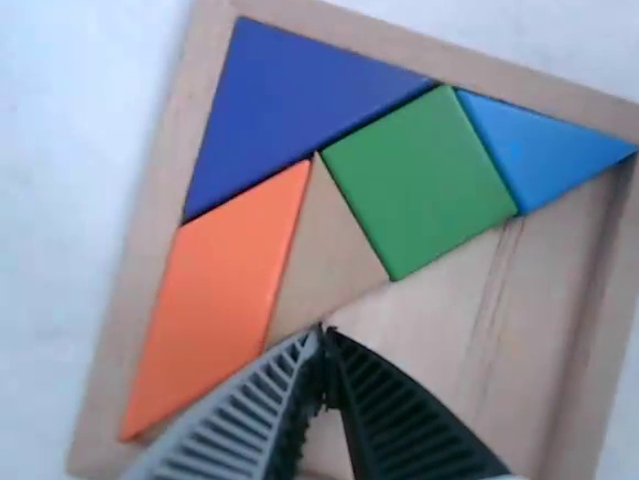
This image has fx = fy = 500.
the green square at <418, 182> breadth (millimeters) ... 36
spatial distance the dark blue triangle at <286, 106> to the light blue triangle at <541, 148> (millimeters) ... 64
